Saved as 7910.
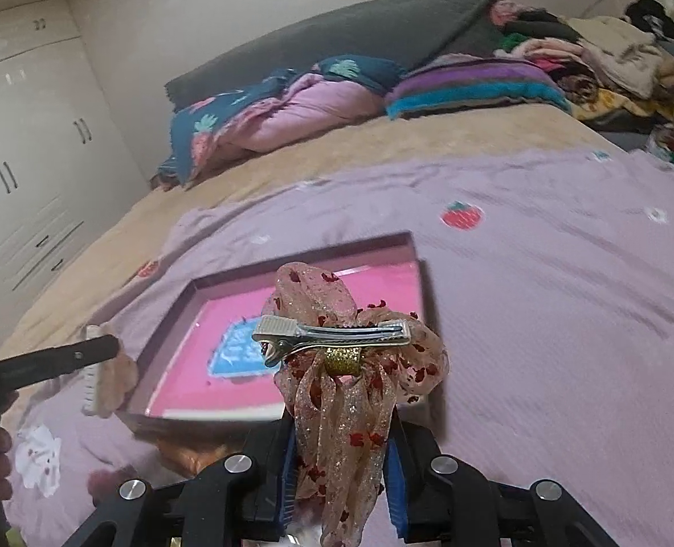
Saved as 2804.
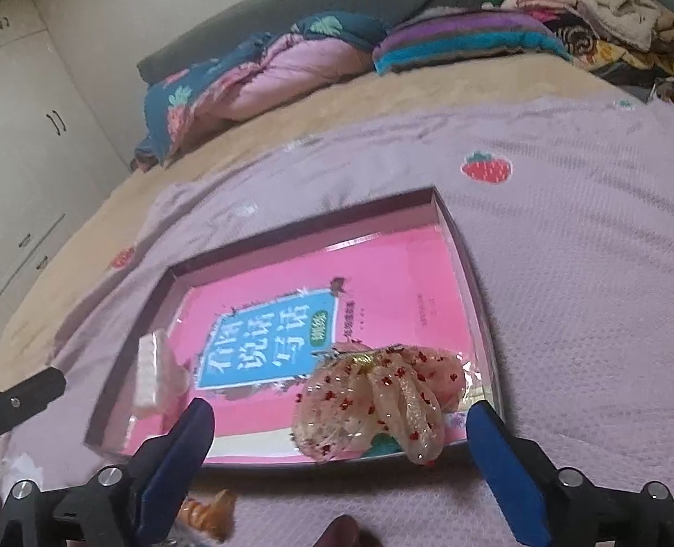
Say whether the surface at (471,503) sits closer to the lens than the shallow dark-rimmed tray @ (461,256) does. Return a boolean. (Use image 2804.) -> true
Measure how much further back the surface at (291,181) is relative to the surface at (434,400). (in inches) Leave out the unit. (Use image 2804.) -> 14.1
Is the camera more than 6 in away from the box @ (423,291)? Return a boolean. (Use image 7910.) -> true
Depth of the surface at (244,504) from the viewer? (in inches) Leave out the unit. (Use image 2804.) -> 6.8
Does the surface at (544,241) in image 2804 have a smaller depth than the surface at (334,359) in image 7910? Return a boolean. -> false
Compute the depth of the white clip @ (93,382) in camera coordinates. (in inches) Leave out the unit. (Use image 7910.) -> 8.5
